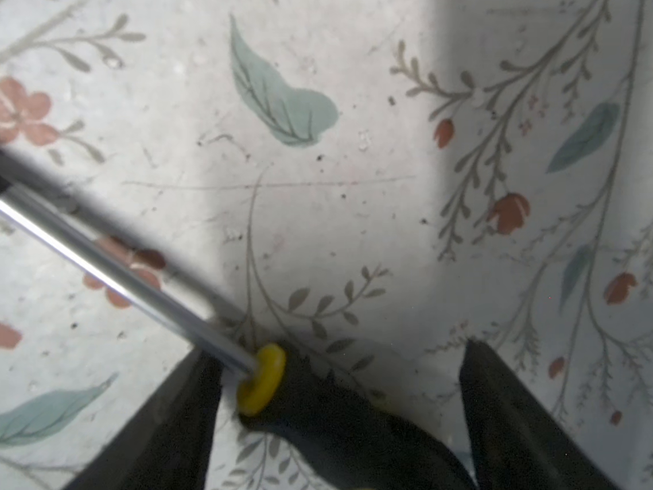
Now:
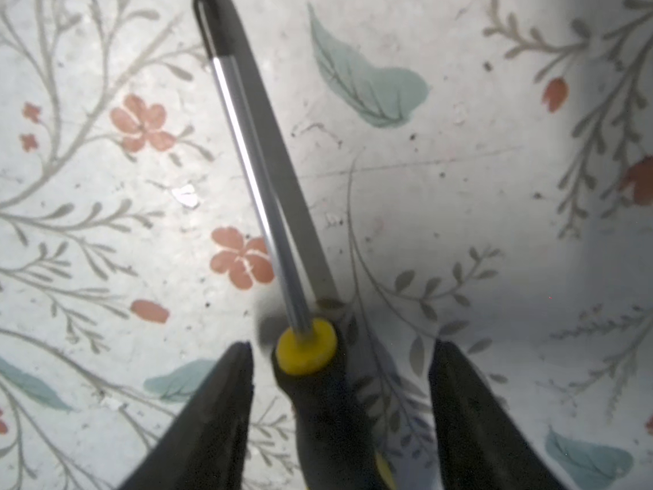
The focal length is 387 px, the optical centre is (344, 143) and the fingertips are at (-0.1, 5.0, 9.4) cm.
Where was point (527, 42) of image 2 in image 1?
[425, 85]
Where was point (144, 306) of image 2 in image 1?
out of view
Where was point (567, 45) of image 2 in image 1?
[456, 92]
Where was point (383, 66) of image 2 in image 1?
[298, 87]
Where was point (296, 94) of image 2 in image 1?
[208, 102]
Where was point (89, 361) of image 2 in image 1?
out of view
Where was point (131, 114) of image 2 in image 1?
[5, 99]
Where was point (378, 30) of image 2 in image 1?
[297, 52]
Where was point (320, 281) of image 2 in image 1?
[212, 299]
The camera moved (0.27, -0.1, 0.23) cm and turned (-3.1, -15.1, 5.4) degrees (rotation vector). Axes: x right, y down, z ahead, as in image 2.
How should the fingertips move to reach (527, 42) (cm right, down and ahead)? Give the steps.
In image 1: (425, 85)
Lens distortion: small
Corrected for the turn = (425, 85) rotated by (3.1, 15.1, -5.4) degrees = (534, 43)
Shift in x = 534 - 527 = 7 px, too small to triangulate
Depth ≈ 7.6 cm
Right of the camera = (x - centre x) · depth / focal length = (527 - 344) · 7.6 / 387 = 3.6 cm
Down from the camera = (y - centre y) · depth / focal length = (42 - 143) · 7.6 / 387 = -2.0 cm
From the fingertips = (right, down, depth) - fingertips = (3.6, -2.0, 7.6) - (-0.1, 5.0, 9.4) = (3.7, -7.0, -1.8) cm
Is that point where the fingertips would close? no
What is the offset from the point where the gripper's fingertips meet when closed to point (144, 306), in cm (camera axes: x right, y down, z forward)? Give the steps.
In image 1: out of view, so can't triangulate
Depth ≈ 9.8 cm
Right of the camera ≈ -5.1 cm
Down from the camera ≈ 3.9 cm
From the fingertips = (right, down, depth) - fingertips = (-5.1, 3.9, 9.8) - (-0.1, 5.0, 9.4) = (-5.0, -1.1, 0.4) cm
Is that point where the fingertips would close? maybe
